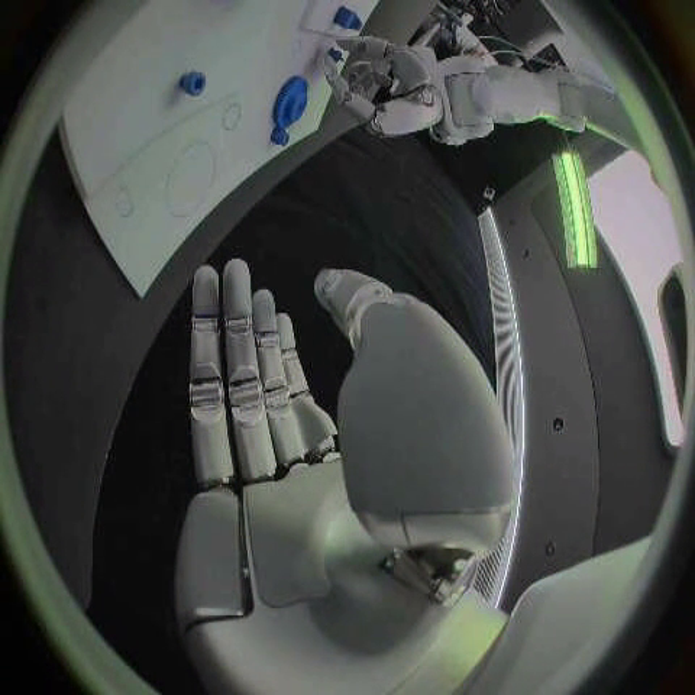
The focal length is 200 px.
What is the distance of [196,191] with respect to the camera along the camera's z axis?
0.462 ft

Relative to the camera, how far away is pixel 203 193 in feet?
0.502

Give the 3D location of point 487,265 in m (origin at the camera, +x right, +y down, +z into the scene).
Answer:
(2.120, -0.954, 2.302)

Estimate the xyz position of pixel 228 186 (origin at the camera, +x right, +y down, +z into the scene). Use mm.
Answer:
(-142, -160, 186)

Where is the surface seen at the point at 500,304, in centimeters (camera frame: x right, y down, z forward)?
(199.1, -42.6, 196.7)

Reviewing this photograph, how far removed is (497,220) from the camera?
2288mm

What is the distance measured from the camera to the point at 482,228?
2.531m

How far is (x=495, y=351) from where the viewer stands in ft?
6.035

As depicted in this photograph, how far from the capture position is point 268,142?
0.202m

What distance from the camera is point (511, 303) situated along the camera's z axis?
182.4 centimetres

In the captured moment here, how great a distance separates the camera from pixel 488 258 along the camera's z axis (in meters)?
2.306

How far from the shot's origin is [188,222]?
155 mm
